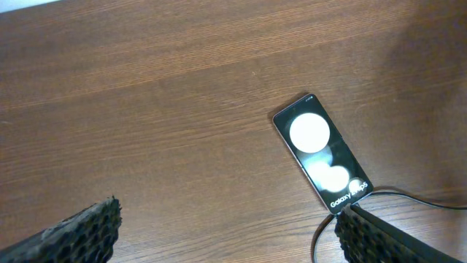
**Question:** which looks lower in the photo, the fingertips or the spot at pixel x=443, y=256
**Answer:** In the photo, the spot at pixel x=443, y=256 appears lower than the fingertips.

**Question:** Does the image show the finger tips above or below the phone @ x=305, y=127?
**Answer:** The finger tips appear below the phone @ x=305, y=127 in the image.

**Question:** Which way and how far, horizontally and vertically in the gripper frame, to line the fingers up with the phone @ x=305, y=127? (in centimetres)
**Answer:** In the gripper frame, pointing the fingers straight at the phone @ x=305, y=127 calls for a shift of 10.1 cm right and 7.0 cm down.

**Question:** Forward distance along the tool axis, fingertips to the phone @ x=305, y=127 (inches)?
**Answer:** The along-axis distance from the fingertips to the phone @ x=305, y=127 works out to 9.2 in.

